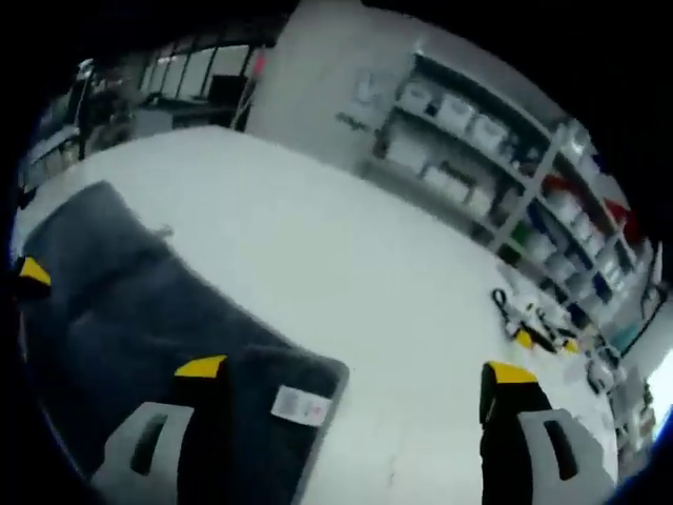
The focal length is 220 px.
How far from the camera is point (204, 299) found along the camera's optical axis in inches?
8.86

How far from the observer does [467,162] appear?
2.058 meters

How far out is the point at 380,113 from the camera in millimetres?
2055

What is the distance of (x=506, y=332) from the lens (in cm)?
42.6

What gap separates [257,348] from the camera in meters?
0.207

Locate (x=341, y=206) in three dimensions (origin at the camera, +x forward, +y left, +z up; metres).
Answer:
(0.587, 0.024, 0.150)

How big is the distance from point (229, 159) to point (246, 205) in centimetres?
32.0

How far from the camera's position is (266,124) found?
2312mm

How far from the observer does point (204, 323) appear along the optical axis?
203mm

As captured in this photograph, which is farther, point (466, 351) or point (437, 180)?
point (437, 180)

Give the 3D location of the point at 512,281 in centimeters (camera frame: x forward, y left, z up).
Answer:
(66.3, -59.6, -6.9)

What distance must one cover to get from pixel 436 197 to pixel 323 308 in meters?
2.409

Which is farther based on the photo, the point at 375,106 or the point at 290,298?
the point at 375,106

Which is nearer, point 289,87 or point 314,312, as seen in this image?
point 314,312

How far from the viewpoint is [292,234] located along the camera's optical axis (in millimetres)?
404

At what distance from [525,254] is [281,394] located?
251.3cm

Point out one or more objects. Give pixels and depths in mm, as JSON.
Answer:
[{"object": "white label", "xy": [297, 404], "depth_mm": 173}, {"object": "white desk", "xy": [347, 285], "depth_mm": 355}]

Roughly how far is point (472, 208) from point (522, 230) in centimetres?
74.8
